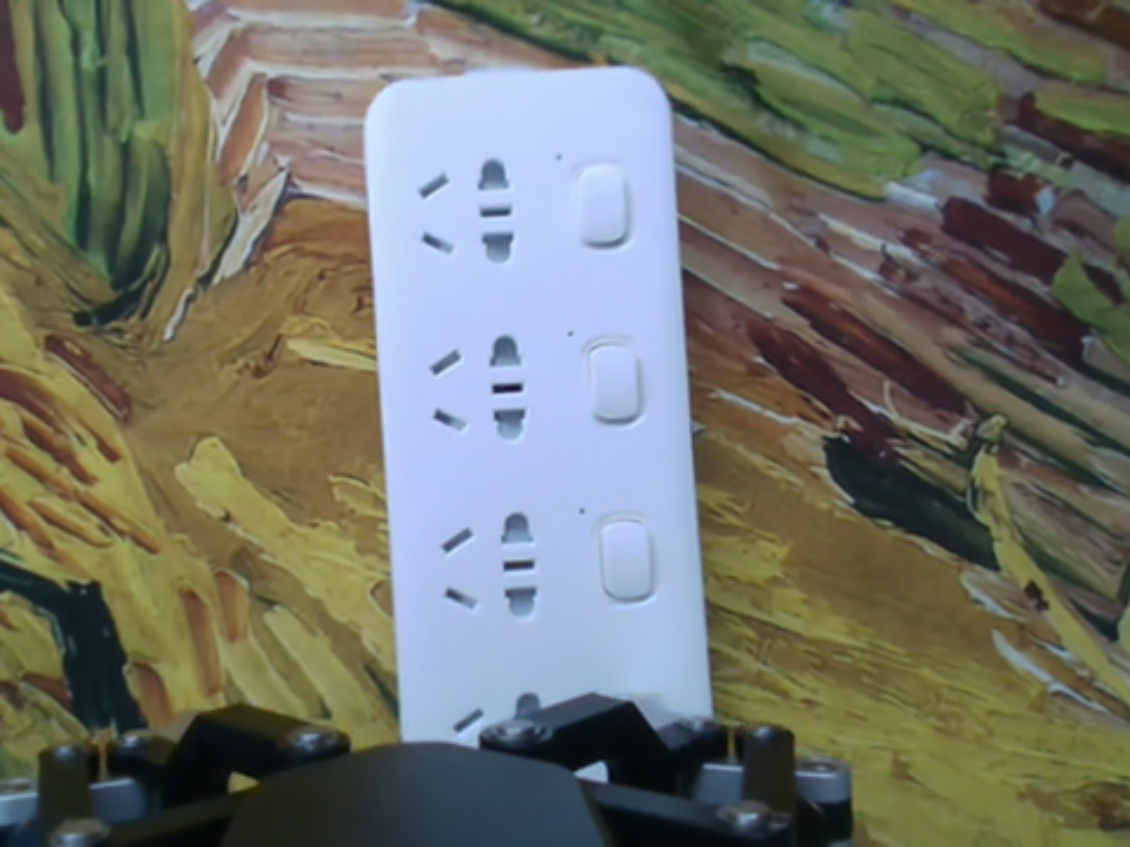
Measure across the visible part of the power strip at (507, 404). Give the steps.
Real span ≈ 7.3 cm
Edges: (380, 414), (688, 392)
Span in the image = √((688 − 380)² + (414 − 392)²) = 309 px
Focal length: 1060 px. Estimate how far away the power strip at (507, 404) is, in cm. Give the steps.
Depth = focal length × real span / span in the image = 1060 × 7.3 / 309 = 25.0 cm
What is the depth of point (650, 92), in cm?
25.2
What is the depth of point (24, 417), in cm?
27.2
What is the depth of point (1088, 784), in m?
0.28
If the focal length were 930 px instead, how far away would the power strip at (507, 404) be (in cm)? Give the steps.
Depth = focal length × real span / span in the image = 930 × 7.3 / 309 = 22.0 cm
